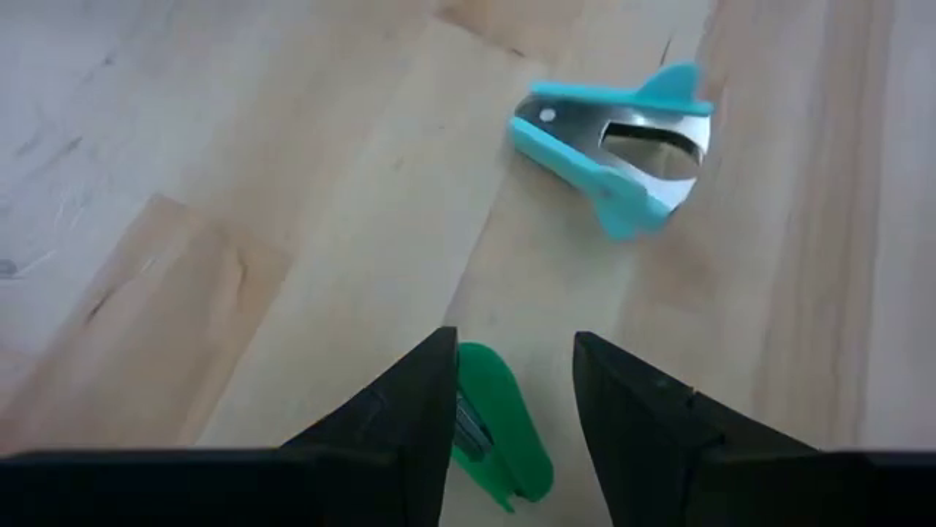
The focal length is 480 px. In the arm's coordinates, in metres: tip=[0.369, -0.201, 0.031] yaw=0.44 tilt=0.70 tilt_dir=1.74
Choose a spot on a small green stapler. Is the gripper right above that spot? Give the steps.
Small green stapler: at (490, 425)
Spot straight below the gripper: (485, 365)
Offset right in the image ~ 0.001 m
Offset up in the image ~ -0.016 m
Image right, in the arm's axes = (cos(yaw), sin(yaw)) = (cos(0.44), sin(0.44)) = (0.905, 0.426)
Image up, in the arm's axes = (-sin(yaw), cos(yaw)) = (-0.426, 0.905)
Move = offset right * image right + offset up * image up = 0.001 * (0.905, 0.426) + (-0.016) * (-0.426, 0.905) = (0.008, -0.014) m
Goal = tip + move = (0.369, -0.201) + (0.008, -0.014) = (0.377, -0.215) m
Distance to move = sqrt(0.008**2 + (-0.014)**2) = 0.016 m
Lined up (within 0.02 m)? 0.016 < 0.02, so yes
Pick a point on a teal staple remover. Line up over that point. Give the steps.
Teal staple remover: at (622, 139)
Spot straight below the gripper: (485, 365)
Offset right in the image ~ 0.049 m
Offset up in the image ~ 0.079 m
Image right, in the arm's axes = (cos(yaw), sin(yaw)) = (cos(0.44), sin(0.44)) = (0.905, 0.426)
Image up, in the arm's axes = (-sin(yaw), cos(yaw)) = (-0.426, 0.905)
Move = offset right * image right + offset up * image up = 0.049 * (0.905, 0.426) + 0.079 * (-0.426, 0.905) = (0.011, 0.092) m
Goal = tip + move = (0.369, -0.201) + (0.011, 0.092) = (0.380, -0.109) m
Distance to move = sqrt(0.011**2 + 0.092**2) = 0.093 m
Lined up already (within 0.02 m)? 0.093 >= 0.02, so no
